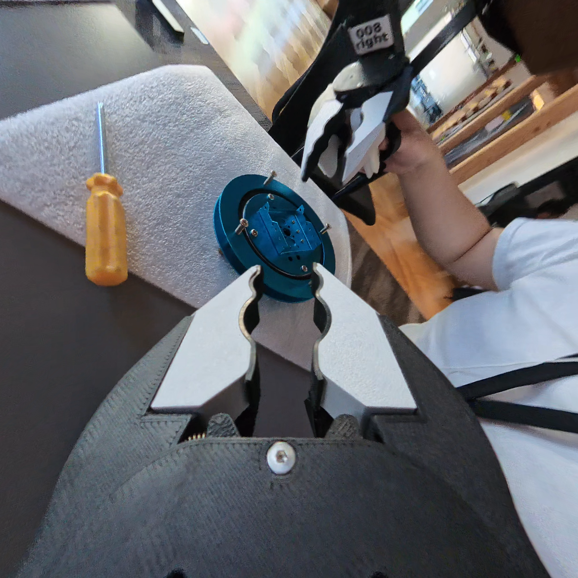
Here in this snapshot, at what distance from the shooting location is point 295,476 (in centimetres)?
4.8

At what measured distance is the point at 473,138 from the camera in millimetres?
4617

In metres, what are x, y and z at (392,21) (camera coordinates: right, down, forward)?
(0.095, -0.247, 0.224)

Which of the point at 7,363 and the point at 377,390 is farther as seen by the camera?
the point at 7,363

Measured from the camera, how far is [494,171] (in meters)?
4.125

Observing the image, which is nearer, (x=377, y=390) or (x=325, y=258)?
(x=377, y=390)

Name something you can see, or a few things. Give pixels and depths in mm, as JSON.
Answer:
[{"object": "yellow-handled screwdriver", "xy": [105, 230], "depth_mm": 132}, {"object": "white foam sheet", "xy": [175, 150], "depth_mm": 208}, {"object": "dark worktop", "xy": [47, 312], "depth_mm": 120}]

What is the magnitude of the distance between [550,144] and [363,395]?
5.764m

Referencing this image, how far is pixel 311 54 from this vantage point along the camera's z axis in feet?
10.760

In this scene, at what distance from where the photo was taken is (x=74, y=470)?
0.171 ft

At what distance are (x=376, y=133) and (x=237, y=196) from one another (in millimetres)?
140

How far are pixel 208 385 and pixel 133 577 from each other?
0.036 metres

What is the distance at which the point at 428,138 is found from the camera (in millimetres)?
304

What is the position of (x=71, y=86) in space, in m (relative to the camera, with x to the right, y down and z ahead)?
(-0.156, -0.145, 0.174)

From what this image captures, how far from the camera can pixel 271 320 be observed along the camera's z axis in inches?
7.93

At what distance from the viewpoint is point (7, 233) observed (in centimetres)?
12.2

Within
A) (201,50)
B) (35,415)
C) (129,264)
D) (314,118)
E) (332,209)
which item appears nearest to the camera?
(35,415)

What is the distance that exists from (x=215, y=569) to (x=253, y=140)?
1.142 ft
